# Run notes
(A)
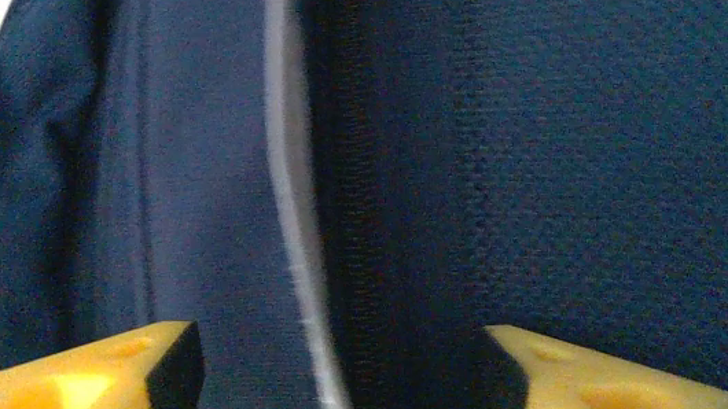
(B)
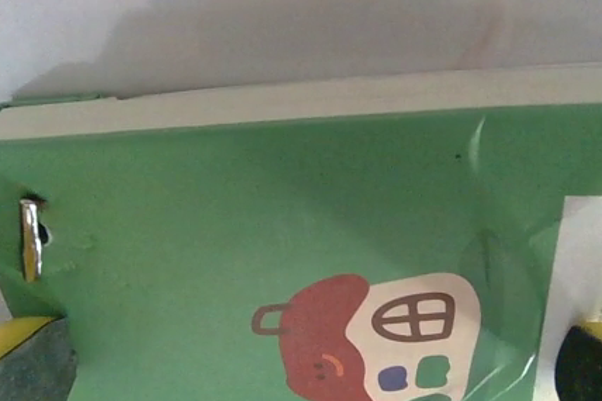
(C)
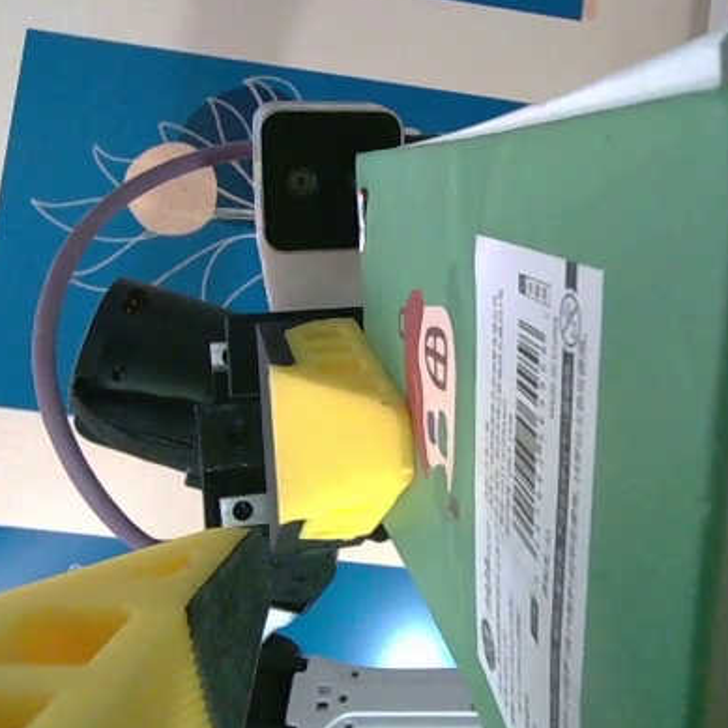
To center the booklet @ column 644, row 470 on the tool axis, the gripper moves 0.5 in to the right and 1.4 in up.
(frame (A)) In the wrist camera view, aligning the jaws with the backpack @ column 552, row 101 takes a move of 1.4 in to the right and 1.6 in up.
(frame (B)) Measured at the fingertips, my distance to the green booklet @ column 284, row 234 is 1.0 in.
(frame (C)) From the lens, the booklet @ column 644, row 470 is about 2.2 in away.
